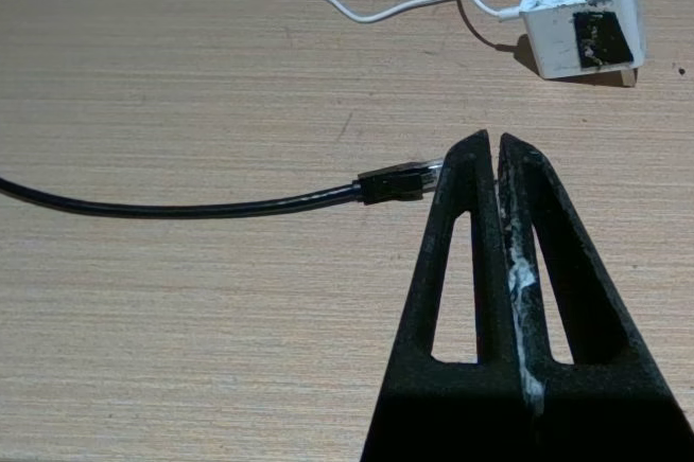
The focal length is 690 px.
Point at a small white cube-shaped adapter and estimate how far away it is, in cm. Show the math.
Location: (577, 10)
Endpoints: (527, 34), (639, 16)
Size in the image = sqrt((639 - 527)^2 + (34 - 16)^2) = 113 px
Real size: about 5.9 cm
Depth = focal length * real size / size in the image = 690 * 5.9 / 113 = 36.0 cm
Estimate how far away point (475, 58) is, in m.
0.42
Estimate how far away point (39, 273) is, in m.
0.29
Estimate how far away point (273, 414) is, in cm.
24.8
